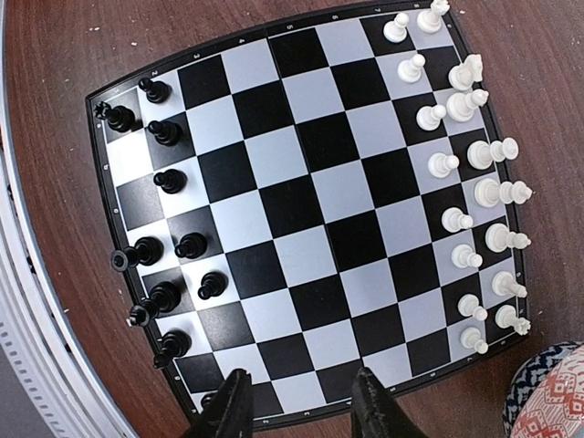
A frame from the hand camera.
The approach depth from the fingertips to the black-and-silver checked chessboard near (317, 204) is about 110 mm.
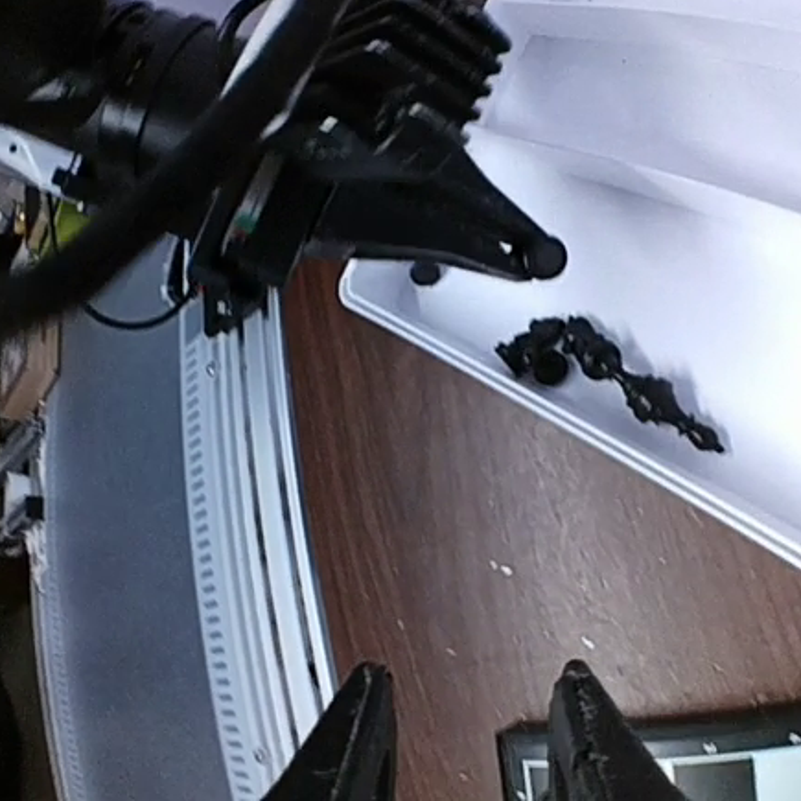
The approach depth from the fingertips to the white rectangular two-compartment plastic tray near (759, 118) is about 198 mm.
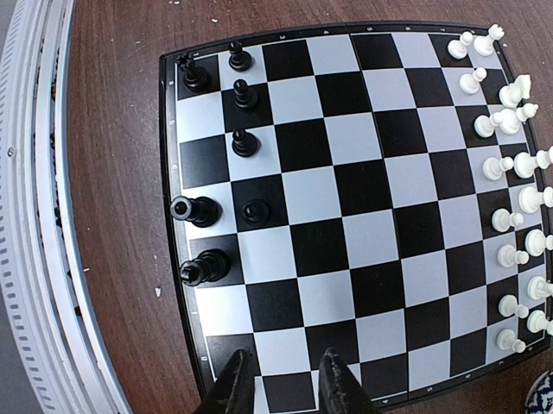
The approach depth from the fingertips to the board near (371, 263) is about 78 mm.
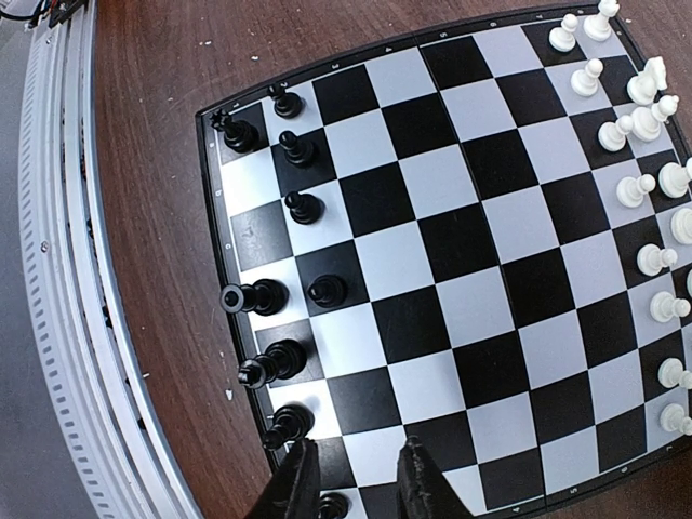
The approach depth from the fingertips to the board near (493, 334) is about 70 mm.
